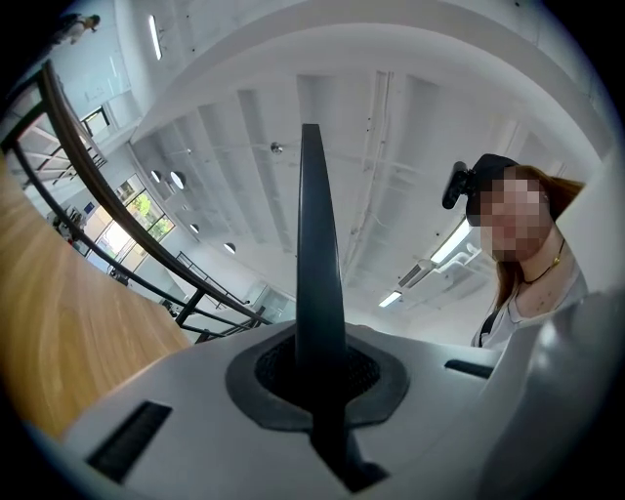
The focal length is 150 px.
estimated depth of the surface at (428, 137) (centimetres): 149
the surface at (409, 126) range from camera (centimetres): 153
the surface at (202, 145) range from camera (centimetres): 344
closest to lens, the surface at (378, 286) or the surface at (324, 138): surface at (324, 138)
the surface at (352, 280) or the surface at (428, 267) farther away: surface at (352, 280)
